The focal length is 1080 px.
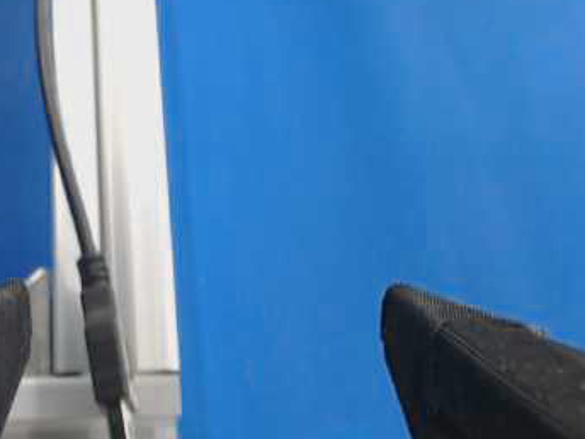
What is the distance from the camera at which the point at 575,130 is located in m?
0.362

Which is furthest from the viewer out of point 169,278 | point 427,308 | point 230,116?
point 230,116

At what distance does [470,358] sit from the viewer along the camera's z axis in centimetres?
12.0

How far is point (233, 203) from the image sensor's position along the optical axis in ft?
1.048

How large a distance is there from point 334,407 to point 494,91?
0.419ft

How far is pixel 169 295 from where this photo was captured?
273 mm

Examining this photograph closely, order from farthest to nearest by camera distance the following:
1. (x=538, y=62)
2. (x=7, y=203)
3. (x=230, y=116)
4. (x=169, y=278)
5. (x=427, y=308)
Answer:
(x=538, y=62) → (x=230, y=116) → (x=7, y=203) → (x=169, y=278) → (x=427, y=308)

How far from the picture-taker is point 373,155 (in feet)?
1.112

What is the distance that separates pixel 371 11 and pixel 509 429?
0.278m

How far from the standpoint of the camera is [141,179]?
0.287 meters

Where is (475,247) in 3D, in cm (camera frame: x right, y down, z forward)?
(5.4, 0.9, 33.0)

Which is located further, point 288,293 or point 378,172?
point 378,172

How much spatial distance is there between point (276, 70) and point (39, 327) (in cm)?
12.6

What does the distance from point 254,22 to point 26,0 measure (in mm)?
73

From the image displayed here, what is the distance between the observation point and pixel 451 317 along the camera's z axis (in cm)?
13.4

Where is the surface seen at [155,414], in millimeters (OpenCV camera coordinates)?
(-33, 47, 256)

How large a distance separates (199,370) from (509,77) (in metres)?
0.151

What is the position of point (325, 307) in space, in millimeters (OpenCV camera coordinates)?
(9, 25, 308)

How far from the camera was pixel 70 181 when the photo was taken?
0.900 ft

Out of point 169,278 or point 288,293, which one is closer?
point 169,278

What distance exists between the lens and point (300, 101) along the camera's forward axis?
1.127 feet

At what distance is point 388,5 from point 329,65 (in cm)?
3.5

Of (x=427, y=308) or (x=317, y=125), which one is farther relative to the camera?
(x=317, y=125)
